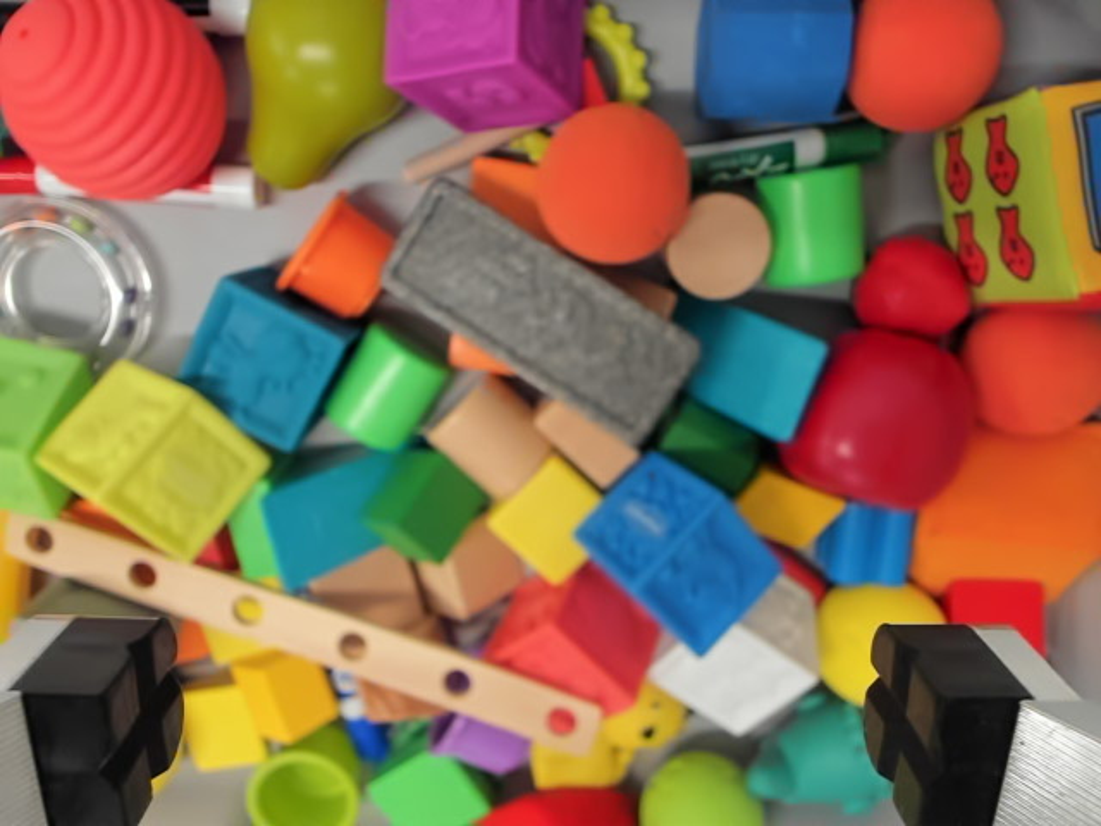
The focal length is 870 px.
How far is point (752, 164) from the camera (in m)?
0.375
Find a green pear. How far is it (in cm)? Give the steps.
Location: (310, 78)
Endpoints: (252, 95), (393, 92)
Apparent size = √((393 - 252)² + (95 - 92)²) = 141 px
Actual size ≈ 5.4 cm
Depth = focal length · actual size / apparent size = 870 · 5.4 / 141 = 33.3 cm
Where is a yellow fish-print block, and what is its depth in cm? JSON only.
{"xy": [1021, 190], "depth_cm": 32.4}
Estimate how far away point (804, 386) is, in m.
0.359
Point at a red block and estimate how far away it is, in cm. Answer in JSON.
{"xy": [577, 635], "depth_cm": 37.8}
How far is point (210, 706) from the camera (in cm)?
43.5
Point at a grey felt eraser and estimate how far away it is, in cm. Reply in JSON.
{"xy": [539, 310], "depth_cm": 34.7}
